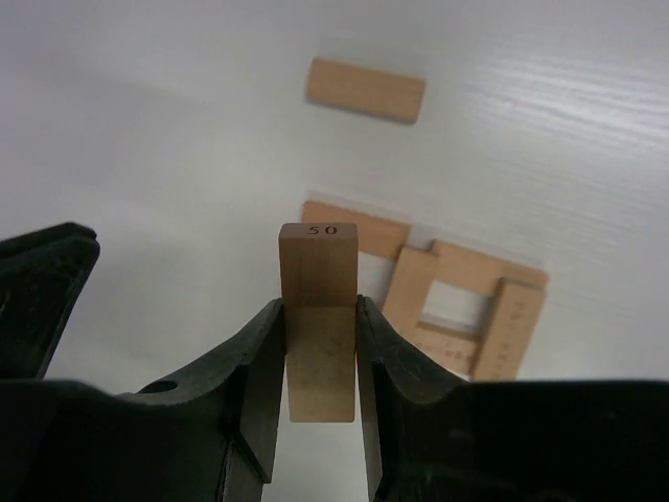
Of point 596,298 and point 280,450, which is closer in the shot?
point 596,298

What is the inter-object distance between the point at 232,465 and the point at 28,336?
0.500 ft

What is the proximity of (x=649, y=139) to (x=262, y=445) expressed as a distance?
275mm

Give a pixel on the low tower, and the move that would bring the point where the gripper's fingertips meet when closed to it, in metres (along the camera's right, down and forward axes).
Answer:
(460, 298), offset (0.091, 0.012, 0.138)

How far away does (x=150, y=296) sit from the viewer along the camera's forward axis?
348 mm

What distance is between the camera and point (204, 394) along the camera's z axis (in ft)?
0.218

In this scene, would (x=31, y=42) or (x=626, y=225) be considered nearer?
(x=626, y=225)

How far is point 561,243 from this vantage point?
26.5cm

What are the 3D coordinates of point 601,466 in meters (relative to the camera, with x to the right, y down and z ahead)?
(0.019, 0.015, 0.030)

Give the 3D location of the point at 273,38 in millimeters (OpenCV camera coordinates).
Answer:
(-43, -148, 282)

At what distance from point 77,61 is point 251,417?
0.354 metres

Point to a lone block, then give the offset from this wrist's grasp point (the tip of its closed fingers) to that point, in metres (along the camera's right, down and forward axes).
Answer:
(366, 91), offset (0.024, -0.122, 0.112)

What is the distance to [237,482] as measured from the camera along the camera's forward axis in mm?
69

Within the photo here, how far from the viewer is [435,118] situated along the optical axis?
268 millimetres

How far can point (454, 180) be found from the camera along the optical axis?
0.896 feet

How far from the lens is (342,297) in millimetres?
136

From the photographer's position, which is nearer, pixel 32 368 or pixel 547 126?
pixel 32 368

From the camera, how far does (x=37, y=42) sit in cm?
32.5

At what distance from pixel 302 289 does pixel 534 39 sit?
0.222m
